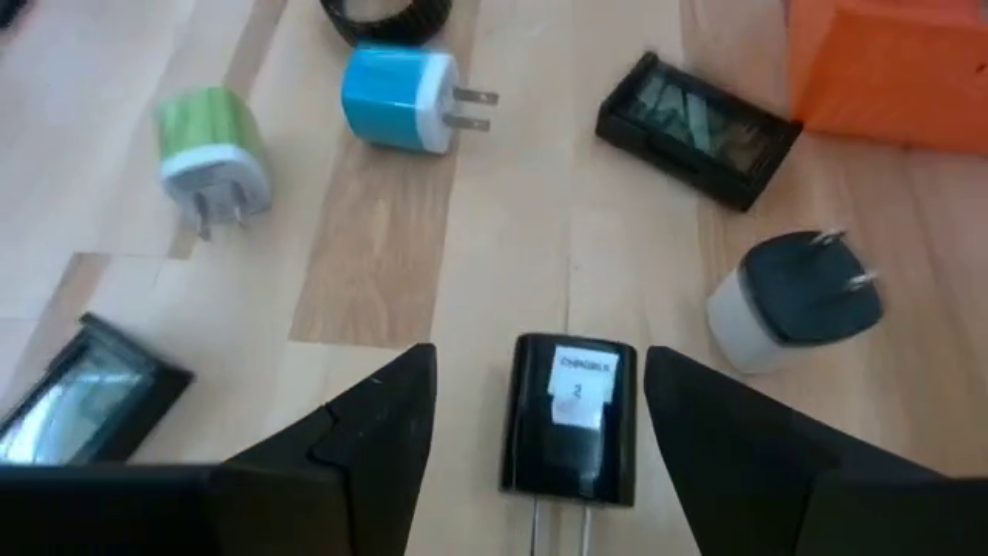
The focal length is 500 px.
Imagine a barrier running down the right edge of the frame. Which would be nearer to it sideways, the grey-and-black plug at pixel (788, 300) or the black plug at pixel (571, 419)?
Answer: the grey-and-black plug
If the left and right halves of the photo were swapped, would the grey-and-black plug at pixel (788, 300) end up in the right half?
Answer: no
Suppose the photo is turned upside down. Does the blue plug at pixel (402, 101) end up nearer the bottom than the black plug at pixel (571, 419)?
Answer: yes
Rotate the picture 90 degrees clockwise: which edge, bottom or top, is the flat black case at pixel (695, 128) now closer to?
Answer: bottom
